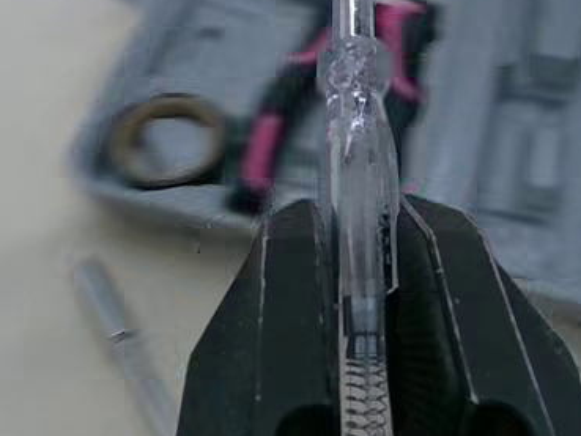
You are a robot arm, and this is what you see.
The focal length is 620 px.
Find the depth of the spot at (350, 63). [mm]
108mm

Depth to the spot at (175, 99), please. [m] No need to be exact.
0.24m

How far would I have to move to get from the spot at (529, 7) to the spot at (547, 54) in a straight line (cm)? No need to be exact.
3cm

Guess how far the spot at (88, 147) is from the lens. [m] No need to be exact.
0.24m

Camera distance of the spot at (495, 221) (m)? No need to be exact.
0.20m

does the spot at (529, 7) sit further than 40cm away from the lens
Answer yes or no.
no

